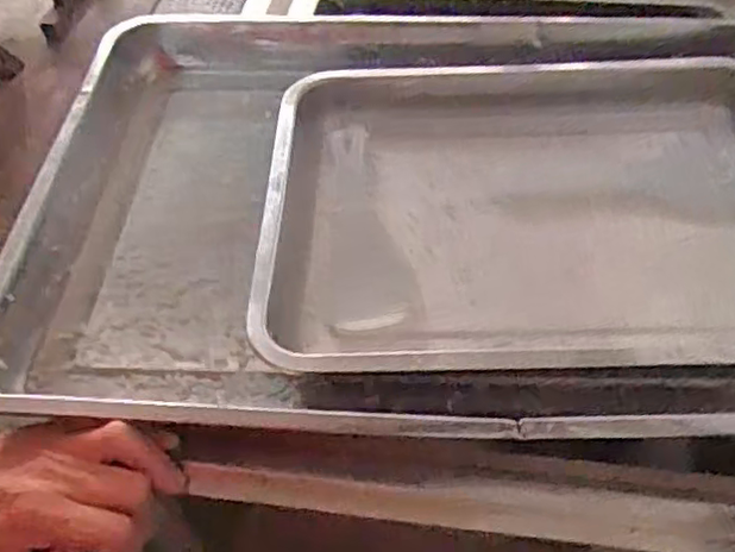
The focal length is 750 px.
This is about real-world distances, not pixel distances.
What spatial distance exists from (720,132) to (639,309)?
19.2 centimetres

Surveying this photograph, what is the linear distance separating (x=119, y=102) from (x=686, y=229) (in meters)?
0.481

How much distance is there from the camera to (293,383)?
0.492 metres

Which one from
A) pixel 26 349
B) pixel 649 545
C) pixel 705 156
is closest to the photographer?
pixel 649 545

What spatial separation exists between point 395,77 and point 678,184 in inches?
9.65

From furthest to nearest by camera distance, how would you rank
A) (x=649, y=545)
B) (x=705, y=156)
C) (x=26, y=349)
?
(x=705, y=156), (x=26, y=349), (x=649, y=545)

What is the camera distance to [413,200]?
573 millimetres

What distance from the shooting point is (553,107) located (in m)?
0.614

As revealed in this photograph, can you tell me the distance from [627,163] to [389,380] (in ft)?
0.874

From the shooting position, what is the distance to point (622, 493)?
1.455 feet

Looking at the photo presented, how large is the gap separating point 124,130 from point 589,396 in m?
0.433

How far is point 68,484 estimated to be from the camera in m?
0.429

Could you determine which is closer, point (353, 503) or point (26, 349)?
point (353, 503)

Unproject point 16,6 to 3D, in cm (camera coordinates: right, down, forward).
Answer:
(-102.1, -78.5, 225.4)

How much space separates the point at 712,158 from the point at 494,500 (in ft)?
1.075

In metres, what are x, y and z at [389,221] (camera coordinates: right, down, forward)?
(0.017, -0.041, 0.565)

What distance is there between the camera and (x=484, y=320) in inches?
19.84

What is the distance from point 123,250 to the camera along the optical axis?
0.568 m

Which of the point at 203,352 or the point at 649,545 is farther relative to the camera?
the point at 203,352

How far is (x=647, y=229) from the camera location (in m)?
0.551

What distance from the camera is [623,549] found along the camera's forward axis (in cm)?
42.0

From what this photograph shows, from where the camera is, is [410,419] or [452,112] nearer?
[410,419]

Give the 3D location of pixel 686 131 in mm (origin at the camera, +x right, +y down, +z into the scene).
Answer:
(260, -118, 597)
